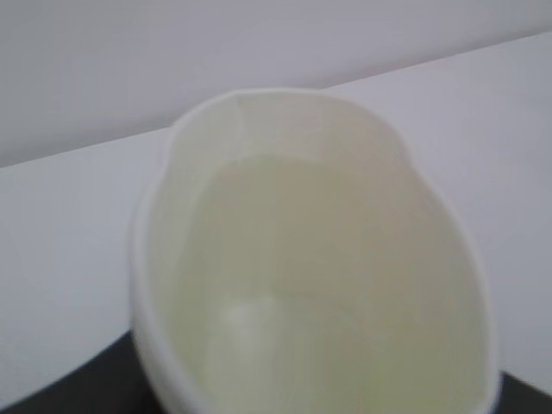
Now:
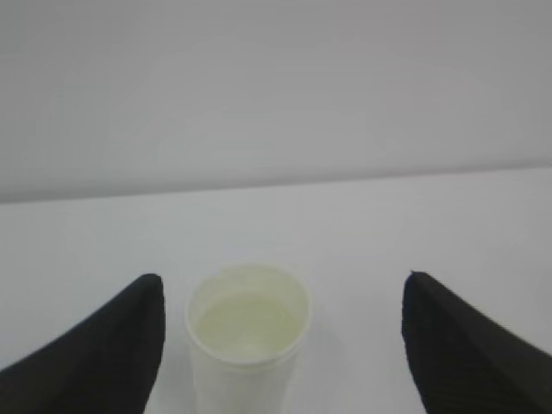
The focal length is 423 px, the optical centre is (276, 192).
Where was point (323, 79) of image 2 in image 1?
out of view
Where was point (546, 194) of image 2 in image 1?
[527, 55]
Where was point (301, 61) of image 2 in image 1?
out of view
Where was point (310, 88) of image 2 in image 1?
out of view
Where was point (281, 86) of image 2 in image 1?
out of view
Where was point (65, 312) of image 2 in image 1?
out of view
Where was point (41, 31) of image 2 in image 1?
out of view
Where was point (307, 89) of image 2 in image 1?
out of view
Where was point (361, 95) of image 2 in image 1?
out of view
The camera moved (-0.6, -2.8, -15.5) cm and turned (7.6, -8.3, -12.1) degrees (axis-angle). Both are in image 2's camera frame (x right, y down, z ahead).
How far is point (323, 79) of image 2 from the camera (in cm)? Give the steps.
Match in image 1: out of view, so can't triangulate
Estimated depth ≈ 50.8 cm
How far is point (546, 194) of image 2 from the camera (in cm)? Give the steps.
Match in image 1: (527, 55)
Lens distortion: small
With the camera's turn undone = (527, 55) rotated by (-7.6, 8.3, 12.1) degrees = (630, 169)
Shift in x = 630 − 546 = 84 px
Pixels from centre = 630 − 276 = 354 px
Depth = (focal length × move right − pixels from centre × move ahead) ÷ shift = (423 × (-0.6) − 354 × (-15.5)) ÷ 84 = (-253.8 − (-5487)) ÷ 84 = 5233.2 ÷ 84 = 62.3 cm
